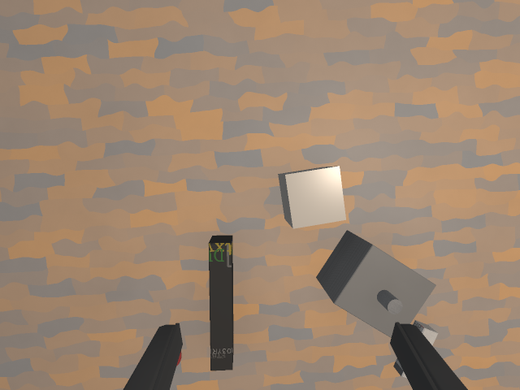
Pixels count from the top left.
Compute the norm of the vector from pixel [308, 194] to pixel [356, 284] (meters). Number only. 0.076
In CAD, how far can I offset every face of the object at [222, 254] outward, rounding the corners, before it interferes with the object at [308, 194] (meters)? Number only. 0.049
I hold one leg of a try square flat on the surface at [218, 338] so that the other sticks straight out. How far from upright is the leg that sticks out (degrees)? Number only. 0
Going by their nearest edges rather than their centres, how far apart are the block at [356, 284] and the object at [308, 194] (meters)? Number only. 0.024
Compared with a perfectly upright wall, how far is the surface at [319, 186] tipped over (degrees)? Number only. 90
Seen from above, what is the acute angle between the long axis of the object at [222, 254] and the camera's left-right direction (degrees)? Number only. 90
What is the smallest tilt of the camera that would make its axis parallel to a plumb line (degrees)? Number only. 6
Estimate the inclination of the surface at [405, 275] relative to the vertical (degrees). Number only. 90
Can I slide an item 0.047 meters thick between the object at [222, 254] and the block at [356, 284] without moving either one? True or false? True.
